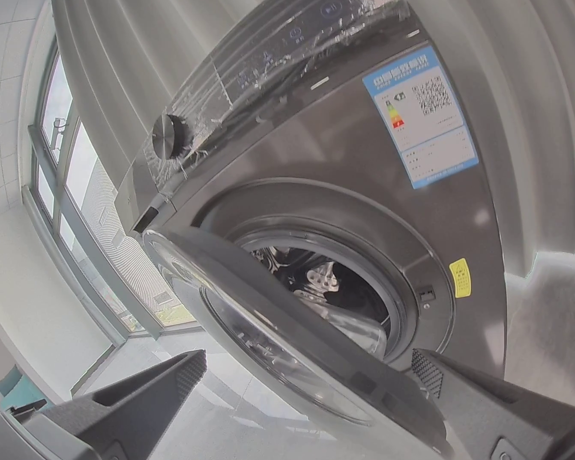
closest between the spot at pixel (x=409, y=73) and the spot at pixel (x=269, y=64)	spot at pixel (x=409, y=73)
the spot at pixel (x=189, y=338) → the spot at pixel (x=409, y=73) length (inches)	82.6
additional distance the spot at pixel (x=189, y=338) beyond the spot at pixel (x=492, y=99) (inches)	62.3
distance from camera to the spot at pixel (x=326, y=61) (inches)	6.5
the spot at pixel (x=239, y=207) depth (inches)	11.2
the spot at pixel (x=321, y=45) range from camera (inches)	6.1
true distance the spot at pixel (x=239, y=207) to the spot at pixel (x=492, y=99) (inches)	11.4
